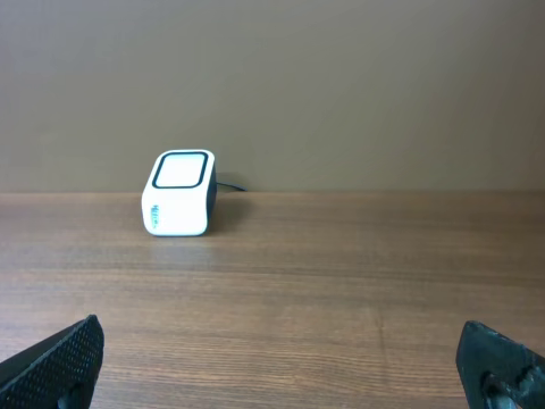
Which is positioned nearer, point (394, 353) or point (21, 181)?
point (394, 353)

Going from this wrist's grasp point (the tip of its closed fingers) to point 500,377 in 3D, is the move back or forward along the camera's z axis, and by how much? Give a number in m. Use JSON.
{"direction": "back", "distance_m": 0.019}

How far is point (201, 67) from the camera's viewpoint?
566 mm

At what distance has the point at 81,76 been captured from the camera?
1.930 feet

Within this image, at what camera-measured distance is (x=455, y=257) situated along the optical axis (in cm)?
44.5

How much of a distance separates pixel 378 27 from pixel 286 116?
184 millimetres

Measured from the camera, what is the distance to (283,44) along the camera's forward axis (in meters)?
0.540

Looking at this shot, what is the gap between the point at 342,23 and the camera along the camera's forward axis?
0.520 meters

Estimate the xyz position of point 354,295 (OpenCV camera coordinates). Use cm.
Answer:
(8.8, 9.7, 38.9)

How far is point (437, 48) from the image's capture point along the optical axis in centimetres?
52.2

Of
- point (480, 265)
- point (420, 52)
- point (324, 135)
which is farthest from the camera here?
point (324, 135)

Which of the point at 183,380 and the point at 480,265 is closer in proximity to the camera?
the point at 183,380

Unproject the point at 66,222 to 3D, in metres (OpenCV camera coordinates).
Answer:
(-0.320, 0.027, 0.576)

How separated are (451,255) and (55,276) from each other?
1.588 feet

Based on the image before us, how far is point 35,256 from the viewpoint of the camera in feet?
1.610

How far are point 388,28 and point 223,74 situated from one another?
0.825 feet

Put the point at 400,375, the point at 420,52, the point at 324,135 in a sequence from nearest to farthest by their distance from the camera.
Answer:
the point at 400,375 < the point at 420,52 < the point at 324,135

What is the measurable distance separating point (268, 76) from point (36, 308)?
0.427 m

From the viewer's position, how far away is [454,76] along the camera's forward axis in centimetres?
53.8

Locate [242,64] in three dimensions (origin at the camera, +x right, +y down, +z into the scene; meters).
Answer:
(-0.045, -0.213, 0.558)

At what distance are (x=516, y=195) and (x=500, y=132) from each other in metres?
0.108

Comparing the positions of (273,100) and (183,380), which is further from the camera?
(273,100)

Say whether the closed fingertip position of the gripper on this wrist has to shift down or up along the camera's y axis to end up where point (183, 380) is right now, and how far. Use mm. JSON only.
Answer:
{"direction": "down", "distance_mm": 111}

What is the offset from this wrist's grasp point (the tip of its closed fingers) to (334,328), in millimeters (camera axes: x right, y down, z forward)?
(57, 83, 254)

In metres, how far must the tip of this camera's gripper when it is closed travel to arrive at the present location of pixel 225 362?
0.250

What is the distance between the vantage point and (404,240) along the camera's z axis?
48.5 centimetres

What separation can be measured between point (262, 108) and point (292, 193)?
15.0 cm
